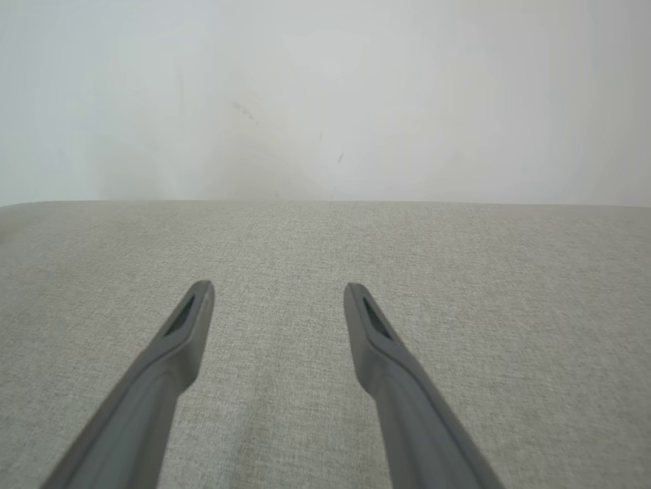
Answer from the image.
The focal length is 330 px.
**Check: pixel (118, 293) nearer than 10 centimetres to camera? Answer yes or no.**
No

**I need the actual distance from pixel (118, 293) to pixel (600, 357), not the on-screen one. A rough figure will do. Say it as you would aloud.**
Thirty centimetres

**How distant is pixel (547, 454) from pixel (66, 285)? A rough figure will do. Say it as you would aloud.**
Thirty-two centimetres

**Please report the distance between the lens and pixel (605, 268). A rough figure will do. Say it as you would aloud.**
Twenty-six centimetres

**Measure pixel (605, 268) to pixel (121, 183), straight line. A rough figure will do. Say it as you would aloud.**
Seventy-three centimetres

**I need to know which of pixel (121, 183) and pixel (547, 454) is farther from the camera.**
Pixel (121, 183)

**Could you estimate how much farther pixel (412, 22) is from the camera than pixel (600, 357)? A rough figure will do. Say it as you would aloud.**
Twenty-six centimetres

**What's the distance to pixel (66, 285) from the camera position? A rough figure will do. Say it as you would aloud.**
Twenty-four centimetres

